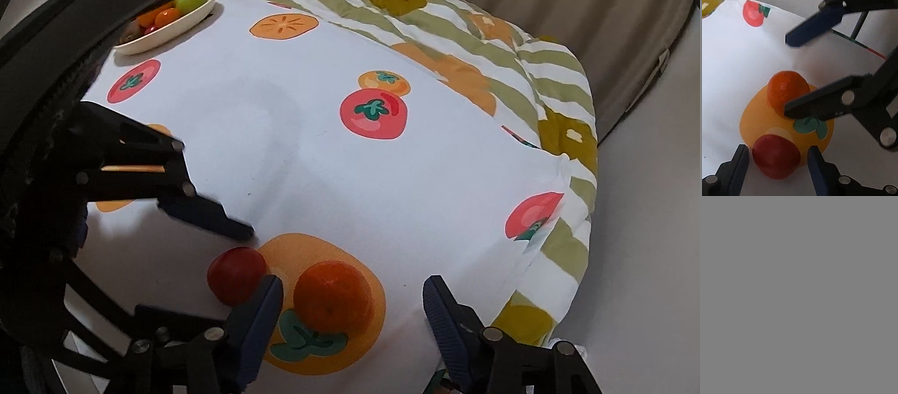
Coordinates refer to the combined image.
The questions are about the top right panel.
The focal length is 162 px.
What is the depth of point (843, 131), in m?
0.139
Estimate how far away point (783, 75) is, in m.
0.128
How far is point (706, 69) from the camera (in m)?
0.168
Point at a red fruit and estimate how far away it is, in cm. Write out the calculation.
Position in the image: (776, 156)
Opposite edges: (760, 170), (790, 140)
Size in pixels = √((790 - 760)² + (170 - 140)²) = 42 px
Actual size ≈ 2.9 cm
Depth = focal length · actual size / size in pixels = 162 · 2.9 / 42 = 11.2 cm
